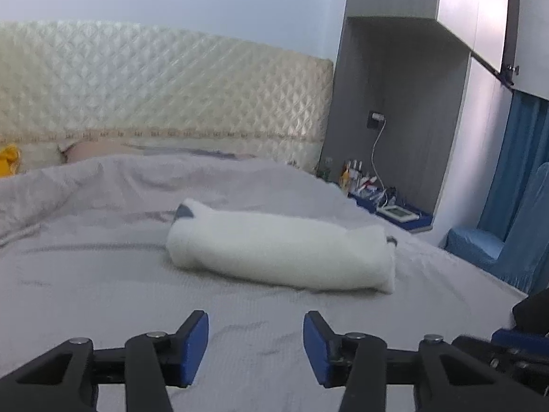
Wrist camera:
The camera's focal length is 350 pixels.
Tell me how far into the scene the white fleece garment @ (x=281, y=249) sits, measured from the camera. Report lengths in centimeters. Roughly 63 centimeters from the viewpoint.
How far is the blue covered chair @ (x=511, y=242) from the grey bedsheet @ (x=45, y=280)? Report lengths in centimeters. They're about 163 centimeters apart.
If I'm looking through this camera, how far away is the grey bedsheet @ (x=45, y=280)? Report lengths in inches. It's 20 inches away.
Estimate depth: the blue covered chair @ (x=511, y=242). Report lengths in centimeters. 124 centimeters.
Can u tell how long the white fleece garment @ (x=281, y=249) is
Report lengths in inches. 17 inches end to end.
